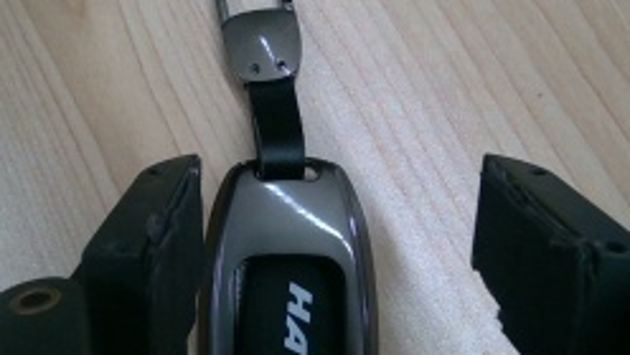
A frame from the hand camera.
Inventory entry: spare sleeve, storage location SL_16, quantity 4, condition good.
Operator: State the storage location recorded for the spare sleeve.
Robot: SL_16
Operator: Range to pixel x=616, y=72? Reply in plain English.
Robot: It's 160 mm away.
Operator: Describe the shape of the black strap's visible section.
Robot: It is a narrow, flat band.
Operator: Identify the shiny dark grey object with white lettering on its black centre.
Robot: It is a key fob in a metallic case.
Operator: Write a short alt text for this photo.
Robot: Key fob between two black gripper fingers
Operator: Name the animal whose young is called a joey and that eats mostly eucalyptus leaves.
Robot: Koala
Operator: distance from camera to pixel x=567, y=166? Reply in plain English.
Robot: Estimated at 154 mm.
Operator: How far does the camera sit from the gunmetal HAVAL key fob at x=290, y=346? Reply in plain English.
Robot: I'd say 130 mm.
